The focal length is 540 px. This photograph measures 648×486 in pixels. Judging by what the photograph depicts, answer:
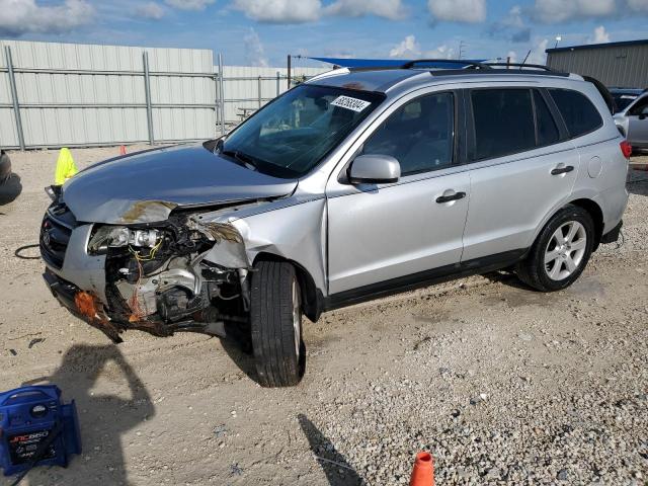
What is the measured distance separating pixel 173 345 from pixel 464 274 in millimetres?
2279

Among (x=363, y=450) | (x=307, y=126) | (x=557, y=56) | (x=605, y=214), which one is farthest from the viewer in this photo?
(x=557, y=56)

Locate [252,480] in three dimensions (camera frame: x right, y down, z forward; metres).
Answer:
(-0.36, 1.18, 2.68)

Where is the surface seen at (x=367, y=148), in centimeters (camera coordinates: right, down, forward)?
(28, -63, 356)

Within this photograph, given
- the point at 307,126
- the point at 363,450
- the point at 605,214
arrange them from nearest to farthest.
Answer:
1. the point at 363,450
2. the point at 307,126
3. the point at 605,214

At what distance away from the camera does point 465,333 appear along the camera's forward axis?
422 centimetres

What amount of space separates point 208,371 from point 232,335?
38cm

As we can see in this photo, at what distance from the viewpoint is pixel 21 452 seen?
2.59 meters

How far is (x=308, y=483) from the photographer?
8.71 ft

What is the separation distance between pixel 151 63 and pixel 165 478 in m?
14.2

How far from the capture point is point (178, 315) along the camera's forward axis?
3.15m

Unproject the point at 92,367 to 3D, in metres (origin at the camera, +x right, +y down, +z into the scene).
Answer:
(-1.55, 0.83, 3.60)

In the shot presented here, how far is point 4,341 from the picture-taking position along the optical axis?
3850 mm

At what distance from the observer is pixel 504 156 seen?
4.16 meters

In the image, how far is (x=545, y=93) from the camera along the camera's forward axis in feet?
14.8

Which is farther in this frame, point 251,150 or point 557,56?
point 557,56

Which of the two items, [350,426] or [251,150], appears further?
[251,150]

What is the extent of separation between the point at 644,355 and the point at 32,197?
8434mm

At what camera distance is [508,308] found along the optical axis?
4.70m

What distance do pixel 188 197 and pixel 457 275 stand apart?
7.16 feet

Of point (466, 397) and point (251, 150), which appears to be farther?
point (251, 150)

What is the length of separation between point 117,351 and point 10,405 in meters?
1.19

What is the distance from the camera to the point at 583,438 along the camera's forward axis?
3008mm
